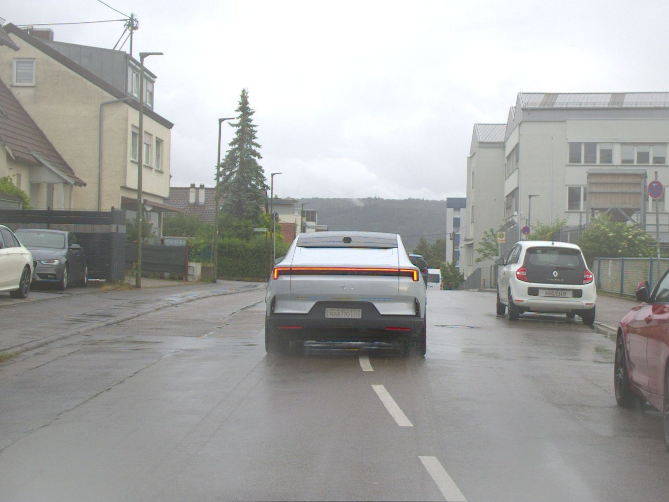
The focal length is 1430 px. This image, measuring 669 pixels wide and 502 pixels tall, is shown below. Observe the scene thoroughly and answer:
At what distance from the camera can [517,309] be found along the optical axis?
27050 mm

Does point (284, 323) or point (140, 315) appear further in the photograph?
point (140, 315)

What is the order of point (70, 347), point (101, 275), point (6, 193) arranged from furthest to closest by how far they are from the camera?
point (6, 193) → point (101, 275) → point (70, 347)

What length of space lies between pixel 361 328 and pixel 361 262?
0.77 m

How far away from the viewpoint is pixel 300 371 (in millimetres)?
16056

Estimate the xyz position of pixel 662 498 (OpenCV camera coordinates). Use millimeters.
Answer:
(1954, 1462, 8540)

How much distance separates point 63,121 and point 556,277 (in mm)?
31737

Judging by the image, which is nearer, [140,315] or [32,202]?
[140,315]

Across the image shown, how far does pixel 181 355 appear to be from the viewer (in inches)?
676

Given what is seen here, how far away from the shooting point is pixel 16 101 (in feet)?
169

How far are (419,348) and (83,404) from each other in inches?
202

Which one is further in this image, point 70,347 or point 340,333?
point 70,347

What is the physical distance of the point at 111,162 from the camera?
179 ft

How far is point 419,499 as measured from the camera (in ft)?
26.4

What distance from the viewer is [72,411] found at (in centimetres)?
1204

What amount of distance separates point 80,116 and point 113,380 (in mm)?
41280

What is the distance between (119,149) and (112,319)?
1265 inches

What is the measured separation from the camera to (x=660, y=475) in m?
9.27

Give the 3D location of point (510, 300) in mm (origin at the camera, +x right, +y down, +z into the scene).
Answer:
(3638, 1024, 29584)

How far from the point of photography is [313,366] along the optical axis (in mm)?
16283

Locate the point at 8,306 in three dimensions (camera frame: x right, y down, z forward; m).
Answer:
(-5.67, 0.96, 24.95)

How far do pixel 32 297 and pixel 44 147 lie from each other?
22219mm

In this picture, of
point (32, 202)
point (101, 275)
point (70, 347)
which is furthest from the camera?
point (32, 202)
